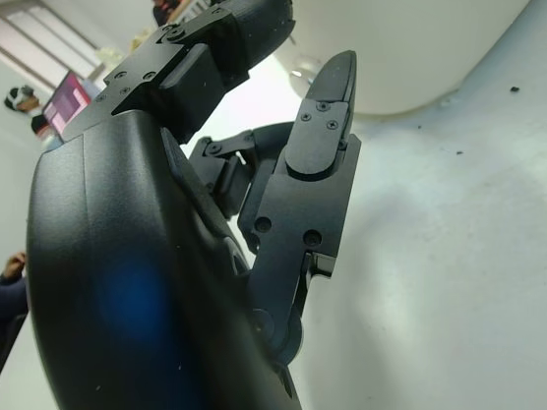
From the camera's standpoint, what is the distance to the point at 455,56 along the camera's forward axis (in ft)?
0.479

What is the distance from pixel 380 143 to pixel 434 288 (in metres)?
0.088

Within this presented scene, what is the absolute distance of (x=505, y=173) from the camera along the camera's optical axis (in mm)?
123

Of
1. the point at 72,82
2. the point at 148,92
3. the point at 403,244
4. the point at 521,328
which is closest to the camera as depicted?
the point at 148,92

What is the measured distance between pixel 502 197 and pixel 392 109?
74mm

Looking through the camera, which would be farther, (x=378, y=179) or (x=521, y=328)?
(x=378, y=179)

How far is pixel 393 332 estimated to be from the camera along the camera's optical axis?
119mm

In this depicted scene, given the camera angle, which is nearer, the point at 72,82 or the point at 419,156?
the point at 419,156

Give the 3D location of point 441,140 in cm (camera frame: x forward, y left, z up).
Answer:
(14.9, -8.3, 3.2)

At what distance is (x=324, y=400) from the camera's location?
0.402ft

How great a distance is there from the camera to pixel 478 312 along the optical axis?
4.16 inches

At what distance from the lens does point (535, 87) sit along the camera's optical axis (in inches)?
5.20

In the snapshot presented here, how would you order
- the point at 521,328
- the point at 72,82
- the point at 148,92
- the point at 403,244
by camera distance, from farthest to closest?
the point at 72,82
the point at 403,244
the point at 521,328
the point at 148,92

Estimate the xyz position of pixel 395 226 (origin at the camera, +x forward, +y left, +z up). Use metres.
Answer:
(0.141, -0.056, -0.010)

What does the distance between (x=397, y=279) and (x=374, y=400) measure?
46mm

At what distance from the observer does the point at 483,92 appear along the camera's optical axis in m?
0.148

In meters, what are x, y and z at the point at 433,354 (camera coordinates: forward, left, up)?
(0.108, -0.055, -0.052)

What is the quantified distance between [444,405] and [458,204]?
0.074m

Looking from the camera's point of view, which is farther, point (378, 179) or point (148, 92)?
point (378, 179)

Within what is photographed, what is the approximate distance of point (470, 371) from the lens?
99 mm

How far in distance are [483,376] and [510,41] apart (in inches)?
6.27

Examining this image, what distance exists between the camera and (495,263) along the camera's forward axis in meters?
0.110

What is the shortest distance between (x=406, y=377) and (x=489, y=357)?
0.088 feet
